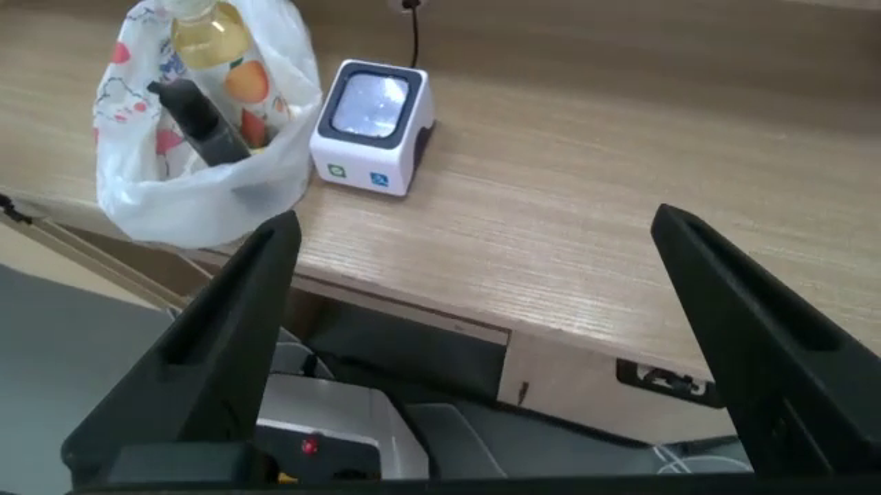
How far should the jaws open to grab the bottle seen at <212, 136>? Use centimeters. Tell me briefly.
The bottle seen at <212, 136> is roughly 3.4 cm across.
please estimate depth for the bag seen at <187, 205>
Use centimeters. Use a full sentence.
The distance between the lens and the bag seen at <187, 205> is 37.6 cm.
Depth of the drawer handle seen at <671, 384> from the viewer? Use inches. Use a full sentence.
From the viewpoint of this photo, the drawer handle seen at <671, 384> is 16.6 in away.
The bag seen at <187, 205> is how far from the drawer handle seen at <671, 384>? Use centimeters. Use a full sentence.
The vector from the drawer handle seen at <671, 384> to the bag seen at <187, 205> has a length of 46.1 cm.
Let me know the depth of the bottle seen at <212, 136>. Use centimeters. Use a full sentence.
The bottle seen at <212, 136> is at a depth of 38.0 cm.
